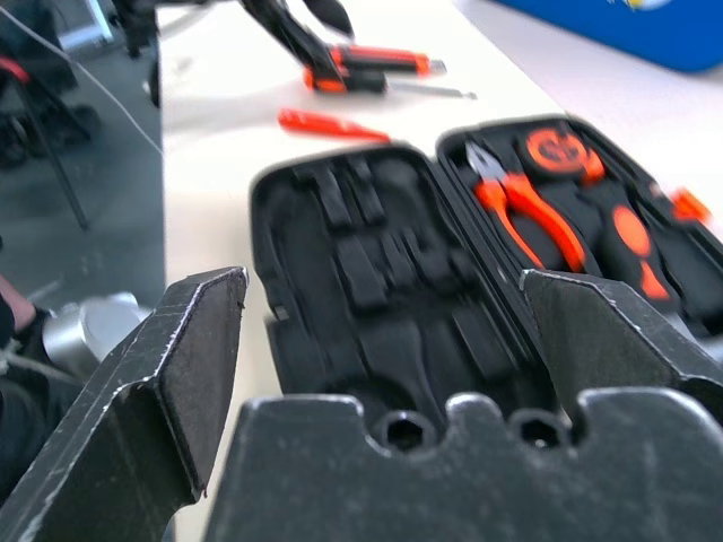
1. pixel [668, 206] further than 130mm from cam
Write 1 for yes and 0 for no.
1
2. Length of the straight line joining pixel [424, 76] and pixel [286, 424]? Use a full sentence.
The vector from pixel [424, 76] to pixel [286, 424] has a length of 499mm.
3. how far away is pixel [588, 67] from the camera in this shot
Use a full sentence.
Seen from the camera, pixel [588, 67] lies at a depth of 498mm.
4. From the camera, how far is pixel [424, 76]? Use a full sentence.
The distance from the camera to pixel [424, 76] is 488mm.
